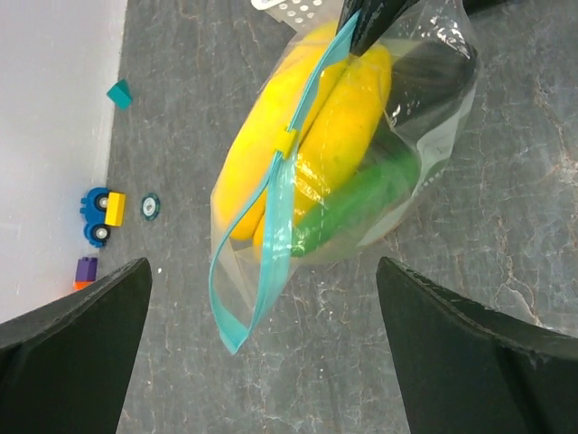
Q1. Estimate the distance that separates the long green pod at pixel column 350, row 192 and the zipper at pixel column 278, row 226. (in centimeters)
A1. approximately 5.0cm

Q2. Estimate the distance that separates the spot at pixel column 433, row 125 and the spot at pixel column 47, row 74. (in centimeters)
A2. approximately 57.4cm

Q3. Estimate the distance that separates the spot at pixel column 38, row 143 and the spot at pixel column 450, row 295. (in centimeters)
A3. approximately 62.7cm

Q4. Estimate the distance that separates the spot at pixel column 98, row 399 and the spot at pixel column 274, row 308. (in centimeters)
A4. approximately 34.7cm

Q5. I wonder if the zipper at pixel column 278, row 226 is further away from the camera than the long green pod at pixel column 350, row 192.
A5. no

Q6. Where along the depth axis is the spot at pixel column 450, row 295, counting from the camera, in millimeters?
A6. approximately 108mm

